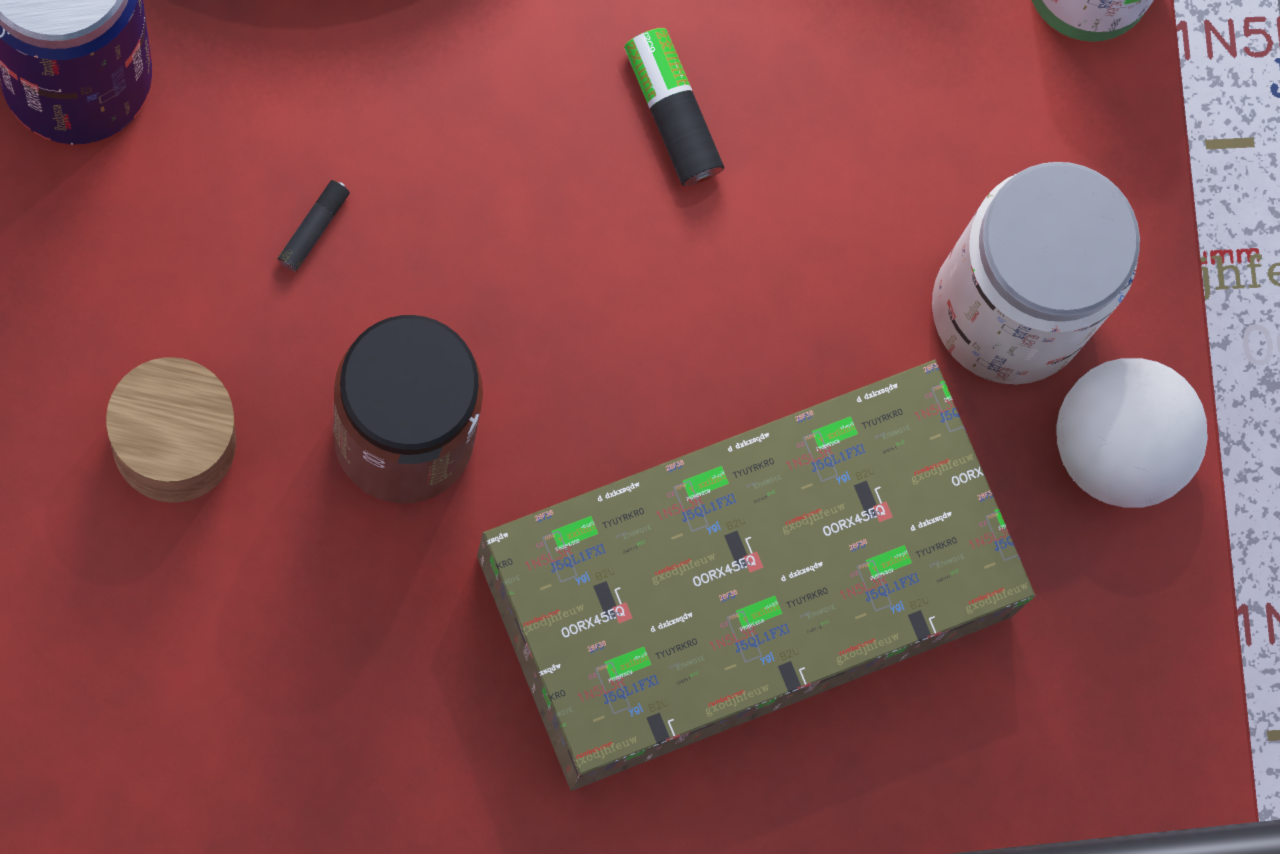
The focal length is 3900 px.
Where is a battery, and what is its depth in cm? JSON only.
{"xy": [313, 225], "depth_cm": 174.7}
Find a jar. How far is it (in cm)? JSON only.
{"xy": [406, 409], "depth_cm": 162.6}
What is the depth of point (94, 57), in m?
1.635
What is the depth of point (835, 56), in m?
1.794
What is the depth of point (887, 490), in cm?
169.2
